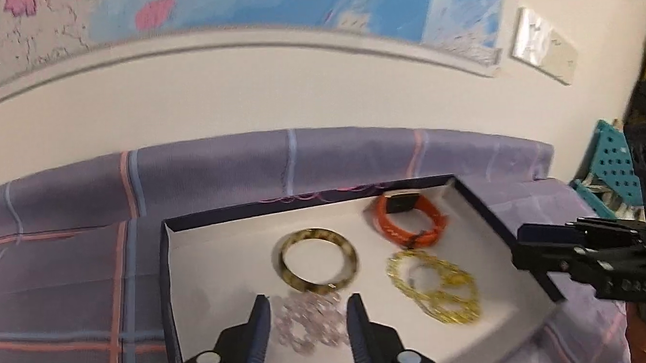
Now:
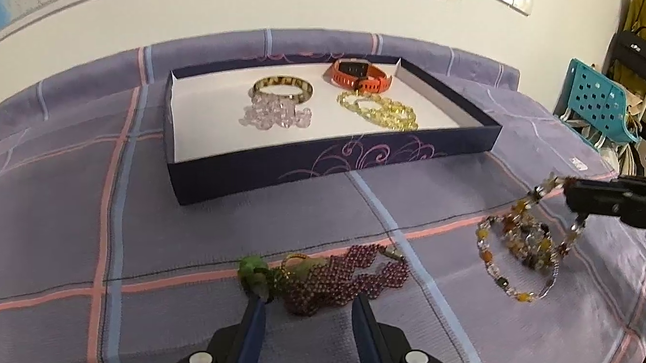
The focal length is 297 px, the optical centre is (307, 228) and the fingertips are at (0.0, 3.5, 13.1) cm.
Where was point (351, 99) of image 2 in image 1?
[404, 269]
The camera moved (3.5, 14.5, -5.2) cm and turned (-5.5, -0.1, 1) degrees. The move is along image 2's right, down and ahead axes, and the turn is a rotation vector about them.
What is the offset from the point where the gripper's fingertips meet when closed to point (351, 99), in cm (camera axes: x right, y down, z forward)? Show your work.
In image 1: (404, 269)
Lens distortion: too large to triangulate
Estimated depth ≈ 29.0 cm
Right of the camera ≈ 4.6 cm
Down from the camera ≈ -13.6 cm
From the fingertips = (right, down, depth) - fingertips = (4.6, -13.6, 29.0) - (0.0, 3.5, 13.1) = (4.6, -17.1, 15.9) cm
Is that point where the fingertips would close? no
